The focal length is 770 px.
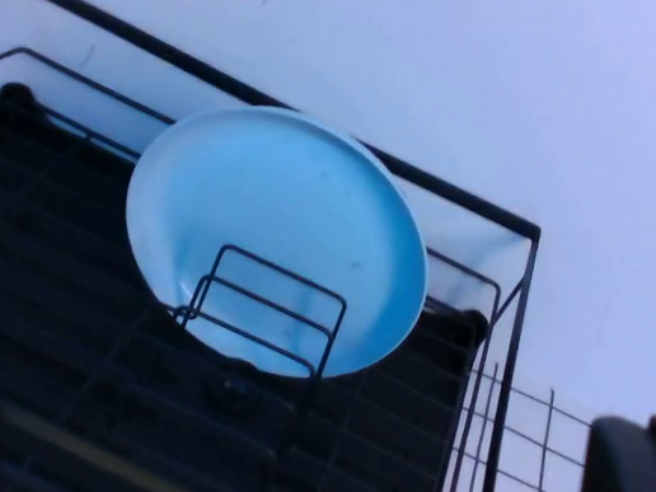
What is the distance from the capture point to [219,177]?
0.480 m

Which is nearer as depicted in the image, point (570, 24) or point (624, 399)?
point (570, 24)

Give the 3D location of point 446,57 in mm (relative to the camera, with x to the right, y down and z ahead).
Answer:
(73, -116, 477)

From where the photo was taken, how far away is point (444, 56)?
0.477m

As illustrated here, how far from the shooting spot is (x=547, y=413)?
0.604 meters

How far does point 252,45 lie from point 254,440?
0.257 metres

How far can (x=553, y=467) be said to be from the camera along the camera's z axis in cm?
56.9

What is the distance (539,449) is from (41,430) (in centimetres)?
39.3

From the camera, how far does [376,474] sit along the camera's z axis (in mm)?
497

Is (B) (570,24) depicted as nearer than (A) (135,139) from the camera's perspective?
Yes

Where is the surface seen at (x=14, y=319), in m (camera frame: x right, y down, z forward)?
(-0.193, 0.046, 0.476)

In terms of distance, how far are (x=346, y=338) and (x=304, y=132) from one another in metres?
0.138

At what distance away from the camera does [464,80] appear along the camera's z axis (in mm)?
483

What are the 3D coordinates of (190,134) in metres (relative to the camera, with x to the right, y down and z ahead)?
(-0.083, -0.067, 0.463)

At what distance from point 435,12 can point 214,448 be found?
0.968ft

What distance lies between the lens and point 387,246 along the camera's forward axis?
0.474 m

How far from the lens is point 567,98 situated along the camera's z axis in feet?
1.546

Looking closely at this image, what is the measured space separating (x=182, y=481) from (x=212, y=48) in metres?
0.281

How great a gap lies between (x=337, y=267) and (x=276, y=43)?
0.152 metres

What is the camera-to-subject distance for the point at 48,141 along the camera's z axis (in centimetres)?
58.7
